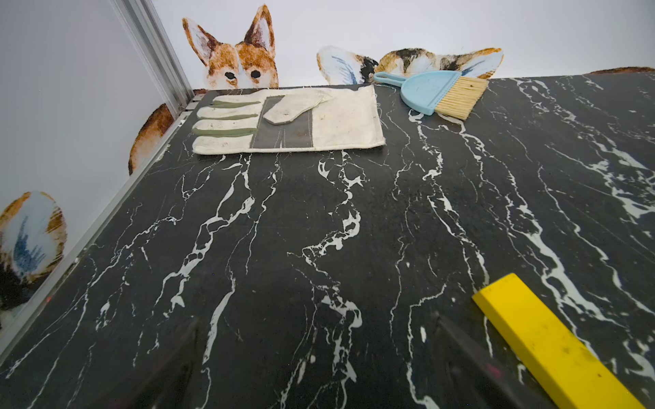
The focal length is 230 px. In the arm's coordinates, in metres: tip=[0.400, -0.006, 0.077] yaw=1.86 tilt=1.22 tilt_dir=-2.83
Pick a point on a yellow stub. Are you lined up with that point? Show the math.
Yellow stub: at (574, 378)
Spot straight below the gripper: (326, 361)
Gap right in the image ≈ 0.129 m
Gap up in the image ≈ -0.010 m
Image right, in the arm's axes = (cos(yaw), sin(yaw)) = (cos(1.86), sin(1.86)) = (-0.285, 0.958)
Image up, in the arm's axes = (-sin(yaw), cos(yaw)) = (-0.958, -0.285)
Move = gap right × image right + gap up × image up = 0.129 × (-0.285, 0.958) + (-0.010) × (-0.958, -0.285) = (-0.027, 0.126) m
Goal = tip + move = (0.400, -0.006) + (-0.027, 0.126) = (0.373, 0.120) m
Distance to move = √((-0.027)² + 0.126²) = 0.129 m
Lined up (within 0.02 m)? 0.129 ≥ 0.02, so no
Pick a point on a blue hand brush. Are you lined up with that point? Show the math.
Blue hand brush: at (444, 92)
Spot straight below the gripper: (326, 361)
Gap right in the image ≈ 0.170 m
Gap up in the image ≈ 0.290 m
Image right, in the arm's axes = (cos(yaw), sin(yaw)) = (cos(1.86), sin(1.86)) = (-0.285, 0.958)
Image up, in the arm's axes = (-sin(yaw), cos(yaw)) = (-0.958, -0.285)
Move = gap right × image right + gap up × image up = 0.170 × (-0.285, 0.958) + 0.290 × (-0.958, -0.285) = (-0.326, 0.080) m
Goal = tip + move = (0.400, -0.006) + (-0.326, 0.080) = (0.074, 0.074) m
Distance to move = √((-0.326)² + 0.080²) = 0.336 m
Lined up (within 0.02 m)? 0.336 ≥ 0.02, so no
